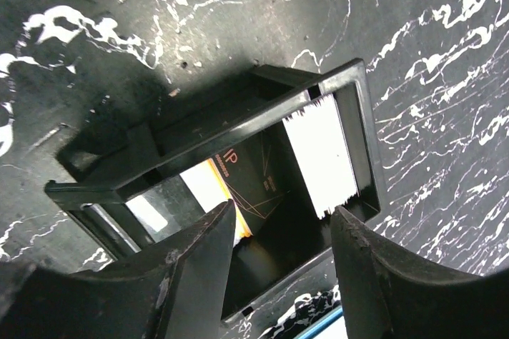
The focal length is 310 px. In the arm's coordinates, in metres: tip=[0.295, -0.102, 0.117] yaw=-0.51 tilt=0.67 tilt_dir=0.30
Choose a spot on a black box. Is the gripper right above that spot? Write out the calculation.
Black box: pixel (360, 128)
Spot straight below the gripper: (229, 161)
Gap right in the image ≈ 0.069 m
Gap up in the image ≈ 0.027 m
Image right, in the arm's axes = (cos(yaw), sin(yaw)) = (cos(-0.51), sin(-0.51)) = (0.873, -0.488)
Image up, in the arm's axes = (-sin(yaw), cos(yaw)) = (0.488, 0.873)
Move = gap right × image right + gap up × image up = 0.069 × (0.873, -0.488) + 0.027 × (0.488, 0.873) = (0.073, -0.010) m
Goal = tip + move = (0.295, -0.102) + (0.073, -0.010) = (0.368, -0.112) m
Distance to move = √(0.073² + (-0.010)²) = 0.074 m
Lined up (within 0.02 m)? 0.074 ≥ 0.02, so no
